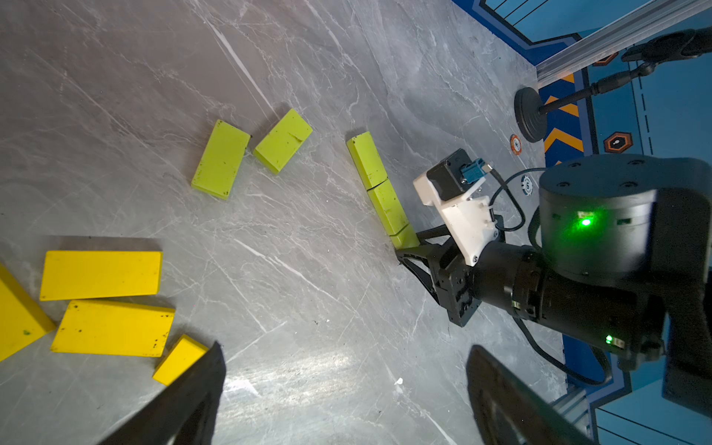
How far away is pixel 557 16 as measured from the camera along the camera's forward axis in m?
0.515

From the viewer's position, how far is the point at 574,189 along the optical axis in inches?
6.12

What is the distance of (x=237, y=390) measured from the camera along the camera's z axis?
217mm

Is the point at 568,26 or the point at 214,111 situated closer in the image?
the point at 214,111

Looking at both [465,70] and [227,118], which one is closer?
[227,118]

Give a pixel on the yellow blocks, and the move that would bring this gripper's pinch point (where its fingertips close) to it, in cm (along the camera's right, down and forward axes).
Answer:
(100, 275), offset (-16.9, -1.4, 7.5)

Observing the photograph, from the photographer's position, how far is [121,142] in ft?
0.639

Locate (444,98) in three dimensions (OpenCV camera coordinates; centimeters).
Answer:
(16.0, -18.7, 41.2)

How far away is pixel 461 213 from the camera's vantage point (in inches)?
9.07

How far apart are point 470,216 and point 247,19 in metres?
0.291

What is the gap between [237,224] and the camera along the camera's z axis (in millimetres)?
231

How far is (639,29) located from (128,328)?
91.3cm

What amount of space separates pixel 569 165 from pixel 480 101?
344mm

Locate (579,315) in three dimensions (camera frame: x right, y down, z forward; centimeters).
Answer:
(16.8, 6.6, 18.1)

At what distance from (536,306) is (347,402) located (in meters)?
0.205

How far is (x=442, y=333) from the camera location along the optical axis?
35.2 cm

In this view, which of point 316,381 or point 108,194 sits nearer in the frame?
point 108,194

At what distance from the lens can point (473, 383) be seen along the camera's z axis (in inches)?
3.69
